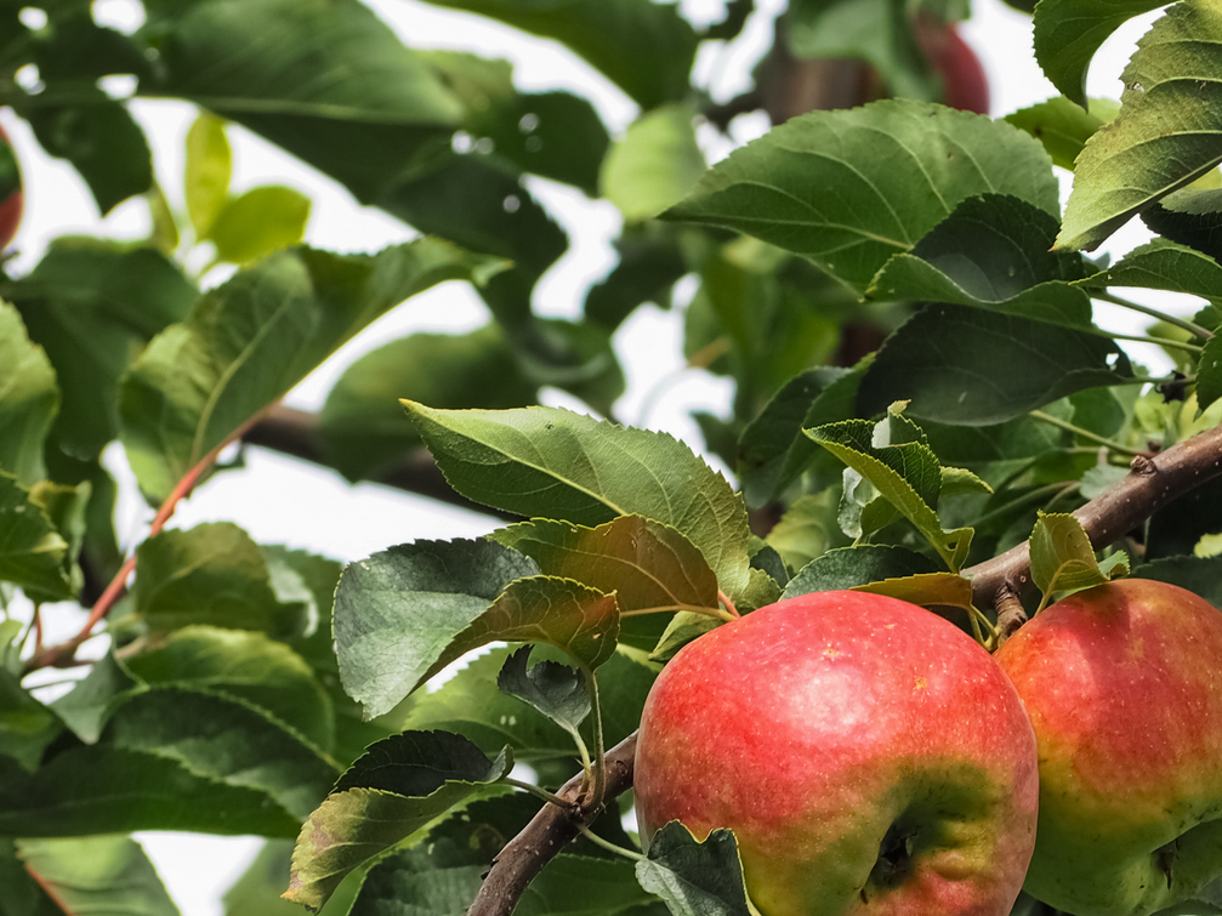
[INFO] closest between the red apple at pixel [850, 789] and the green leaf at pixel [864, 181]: The red apple
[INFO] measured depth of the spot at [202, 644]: 716mm
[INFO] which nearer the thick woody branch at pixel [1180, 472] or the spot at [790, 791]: The spot at [790, 791]
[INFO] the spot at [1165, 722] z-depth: 448mm
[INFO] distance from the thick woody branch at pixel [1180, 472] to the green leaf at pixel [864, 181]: 124mm
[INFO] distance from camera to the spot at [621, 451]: 467mm
